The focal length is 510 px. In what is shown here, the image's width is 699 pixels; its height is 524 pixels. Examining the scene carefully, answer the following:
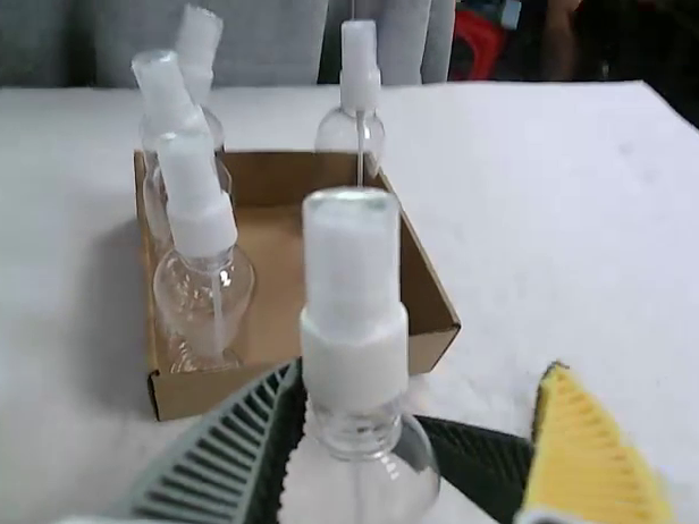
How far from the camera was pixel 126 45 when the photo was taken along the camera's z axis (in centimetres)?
38.7

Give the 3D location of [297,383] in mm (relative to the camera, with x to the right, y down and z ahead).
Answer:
(-11, 26, 109)

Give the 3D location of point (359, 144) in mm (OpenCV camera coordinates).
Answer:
(6, -69, 300)

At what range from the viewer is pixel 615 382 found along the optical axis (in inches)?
12.61

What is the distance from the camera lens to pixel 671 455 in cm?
29.6

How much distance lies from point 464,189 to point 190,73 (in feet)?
0.814

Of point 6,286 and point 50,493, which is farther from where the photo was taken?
point 6,286

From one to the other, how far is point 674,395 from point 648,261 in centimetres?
11.8

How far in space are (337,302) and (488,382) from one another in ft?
0.774

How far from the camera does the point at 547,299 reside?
35.3 centimetres

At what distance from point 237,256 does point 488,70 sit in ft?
5.749

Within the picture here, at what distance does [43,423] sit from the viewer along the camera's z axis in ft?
0.786

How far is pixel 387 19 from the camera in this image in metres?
0.450

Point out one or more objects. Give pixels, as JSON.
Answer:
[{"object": "clear bottle", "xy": [351, 335]}]

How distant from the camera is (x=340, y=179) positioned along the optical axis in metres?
0.325

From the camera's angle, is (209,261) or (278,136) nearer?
(209,261)

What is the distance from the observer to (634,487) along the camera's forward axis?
8.0 cm

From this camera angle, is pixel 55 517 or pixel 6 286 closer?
pixel 55 517
